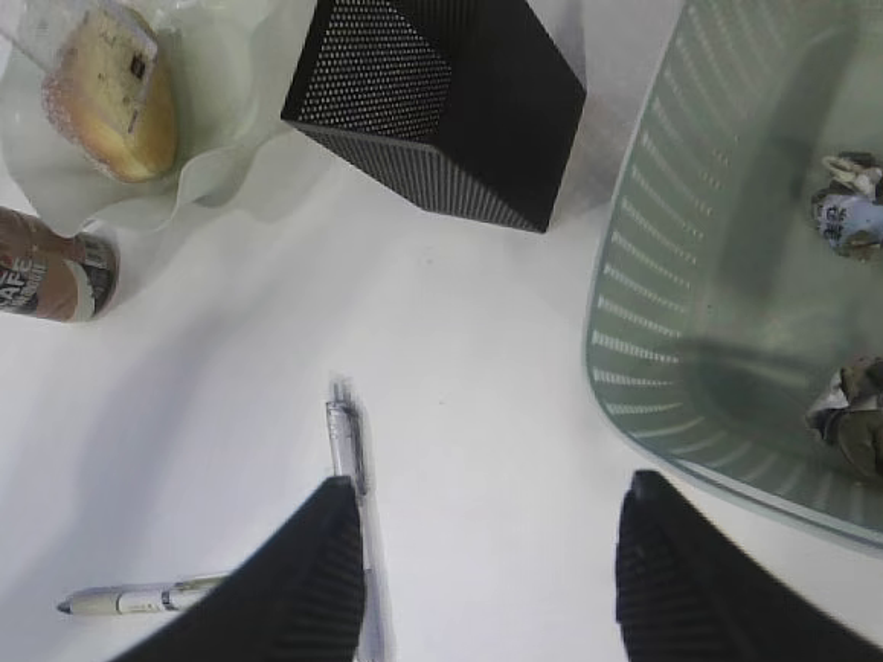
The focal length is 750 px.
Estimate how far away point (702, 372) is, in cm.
30.7
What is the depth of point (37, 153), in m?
0.45
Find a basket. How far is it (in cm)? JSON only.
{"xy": [726, 311], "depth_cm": 30.8}
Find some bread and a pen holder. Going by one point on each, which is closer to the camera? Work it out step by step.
Bread: at (93, 87), depth: about 41.7 cm
Pen holder: at (452, 99), depth: about 25.4 cm
Compare the depths: 25.4 < 41.7
Closer: pen holder
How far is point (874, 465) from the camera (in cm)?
26.0
